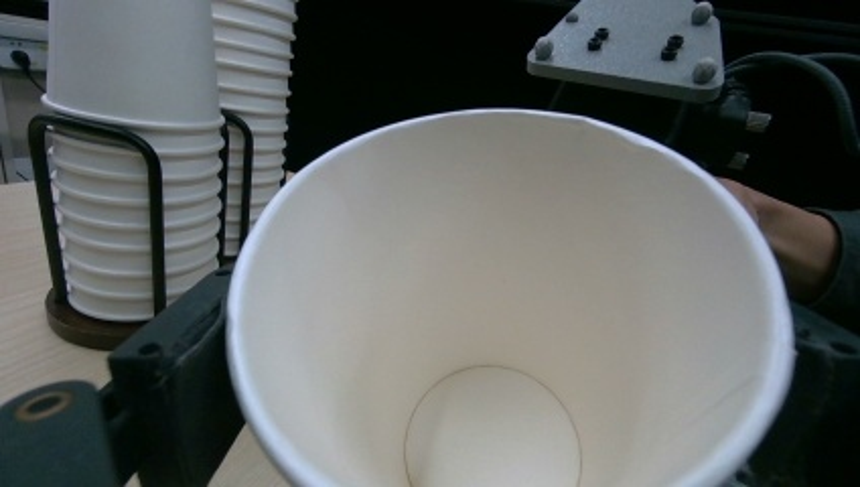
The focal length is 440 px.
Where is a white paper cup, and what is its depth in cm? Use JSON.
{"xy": [512, 325], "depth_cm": 12.3}
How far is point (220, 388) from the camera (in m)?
0.070
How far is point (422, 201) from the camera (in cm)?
10.2
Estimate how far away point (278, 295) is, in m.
0.078
